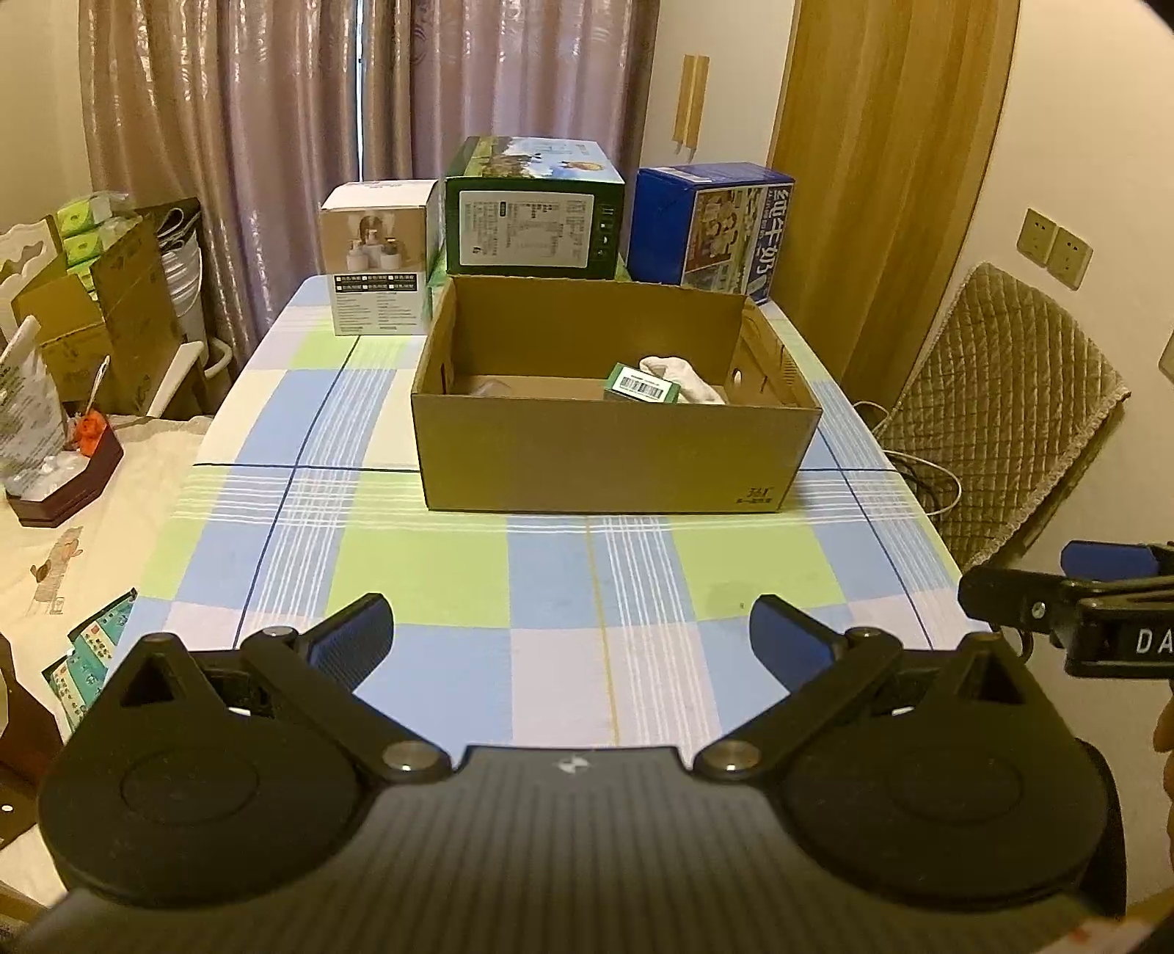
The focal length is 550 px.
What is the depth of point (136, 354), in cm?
96.7
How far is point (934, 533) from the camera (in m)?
0.51
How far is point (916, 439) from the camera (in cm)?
98.5
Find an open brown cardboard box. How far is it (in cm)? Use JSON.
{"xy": [617, 456], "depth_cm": 44.7}
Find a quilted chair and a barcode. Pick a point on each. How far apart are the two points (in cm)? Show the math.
Quilted chair: pixel (1006, 412), depth ≈ 75.1 cm
Barcode: pixel (643, 385), depth ≈ 43.2 cm
Gap in the image plane ≈ 72.1 cm
Depth gap = 75.1 − 43.2 = 31.9 cm
Distance = √(gap in the image plane² + depth gap²) = √(72.1² + 31.9²) = 78.8 cm
